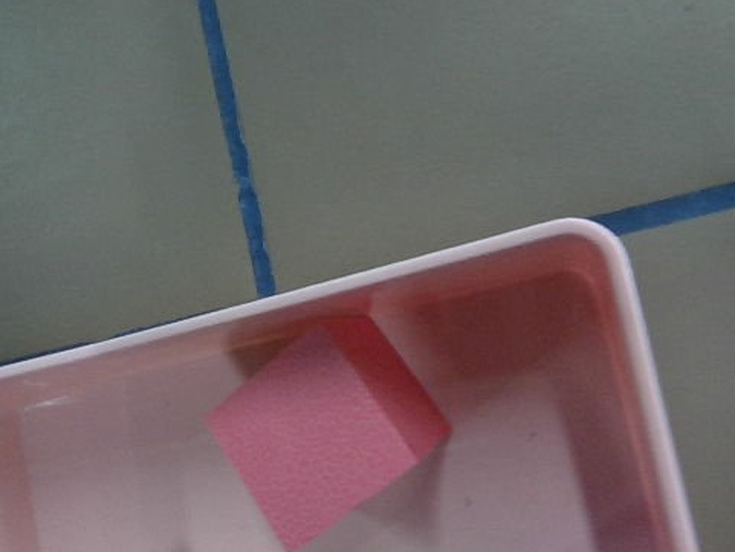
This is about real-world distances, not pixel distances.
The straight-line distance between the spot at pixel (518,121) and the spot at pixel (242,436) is 0.17 metres.
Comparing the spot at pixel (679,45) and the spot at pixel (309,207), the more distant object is the spot at pixel (309,207).
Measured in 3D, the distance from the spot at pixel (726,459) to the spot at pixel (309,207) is 0.20 metres.
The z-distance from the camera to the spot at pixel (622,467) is 0.28 metres.
